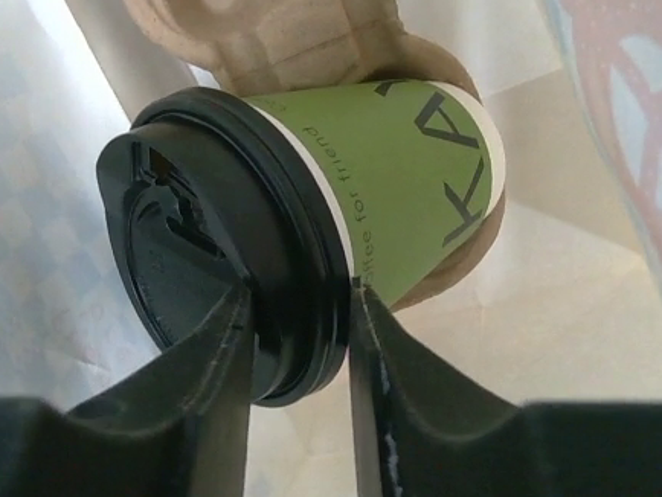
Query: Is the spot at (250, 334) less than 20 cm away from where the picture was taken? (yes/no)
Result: Yes.
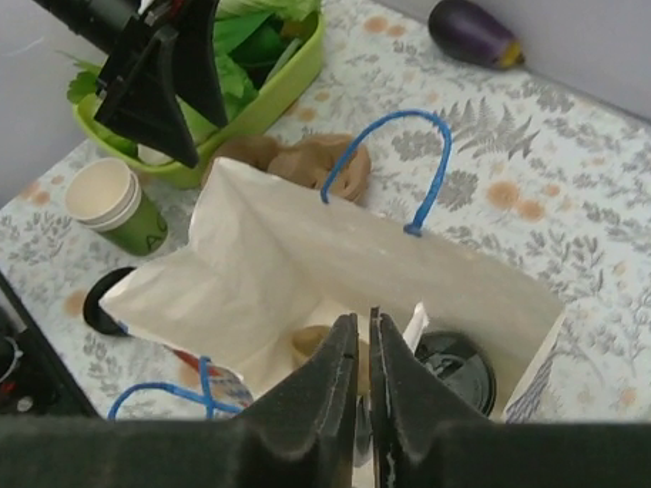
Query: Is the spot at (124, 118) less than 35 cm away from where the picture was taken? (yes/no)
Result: No.
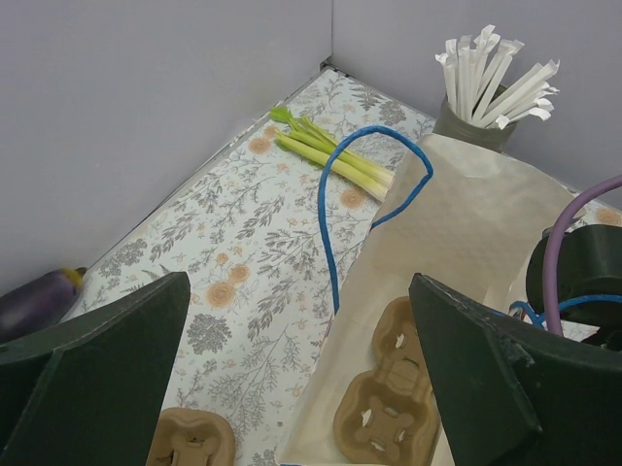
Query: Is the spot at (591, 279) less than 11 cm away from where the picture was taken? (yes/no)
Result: No.
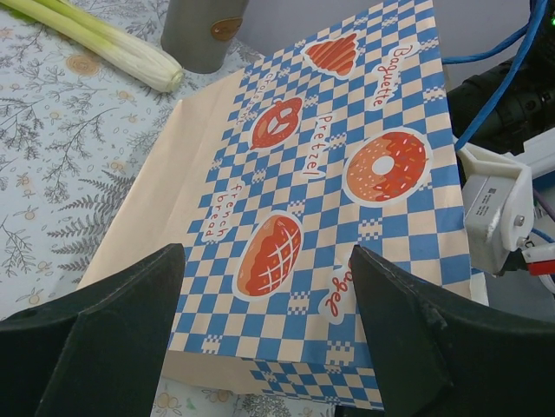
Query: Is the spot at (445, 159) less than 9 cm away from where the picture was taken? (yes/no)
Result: No.
